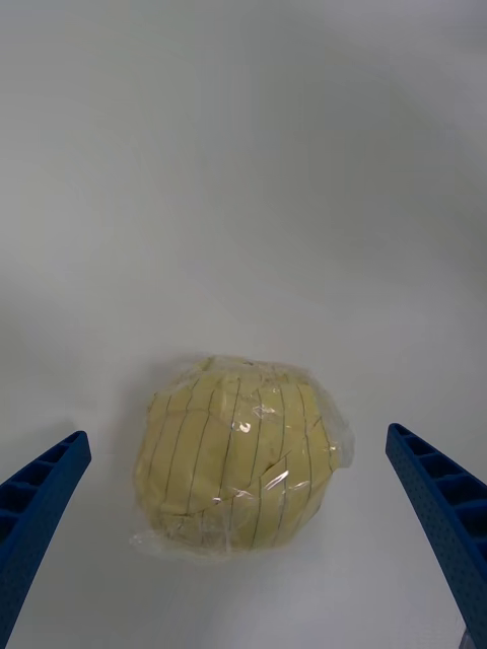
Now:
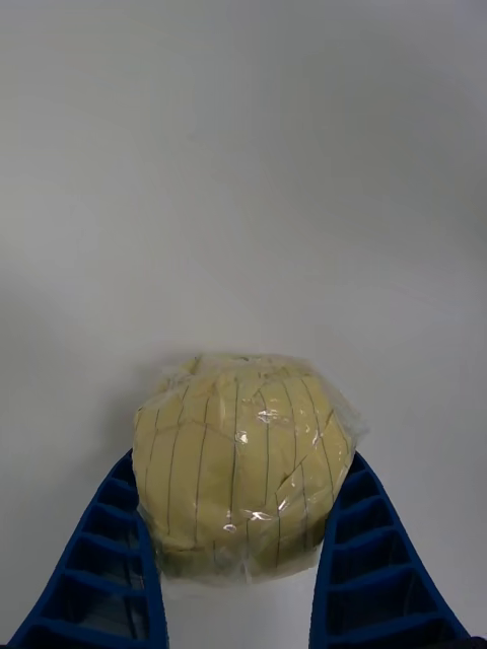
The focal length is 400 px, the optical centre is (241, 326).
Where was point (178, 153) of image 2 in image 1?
[186, 175]
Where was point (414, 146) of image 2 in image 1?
[400, 172]
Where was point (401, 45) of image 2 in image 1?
[391, 78]
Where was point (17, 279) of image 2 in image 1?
[41, 285]
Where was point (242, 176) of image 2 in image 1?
[244, 197]
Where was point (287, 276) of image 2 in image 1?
[282, 288]
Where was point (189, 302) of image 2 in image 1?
[193, 310]
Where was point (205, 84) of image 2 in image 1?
[212, 112]
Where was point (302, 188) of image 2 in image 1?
[298, 208]
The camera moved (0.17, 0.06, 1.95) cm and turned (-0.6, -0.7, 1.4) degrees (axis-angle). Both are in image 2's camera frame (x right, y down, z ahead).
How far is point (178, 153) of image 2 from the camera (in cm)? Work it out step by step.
In image 1: (186, 175)
Lens distortion: small
Corrected for the turn = (186, 175) rotated by (0.6, 0.7, -1.4) degrees = (187, 172)
Parallax in y = 172 − 153 = 19 px
Pixels from centre = 172 − 326 = -154 px
Depth = (focal length × move down − pixels from centre × move ahead) / parallax = (400 × 0.06 − (-154) × 1.95) / 19 = (24 − (-300.3)) / 19 = 324.3 / 19 = 17.1 cm
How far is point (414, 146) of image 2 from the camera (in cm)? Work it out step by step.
In image 1: (400, 172)
Lens distortion: small
Corrected for the turn = (400, 172) rotated by (0.6, 0.7, -1.4) degrees = (402, 162)
Parallax in y = 162 − 146 = 16 px
Pixels from centre = 162 − 326 = -164 px
Depth = (focal length × move down − pixels from centre × move ahead) / parallax = (400 × 0.06 − (-164) × 1.95) / 16 = (24 − (-319.8)) / 16 = 343.8 / 16 = 21.5 cm
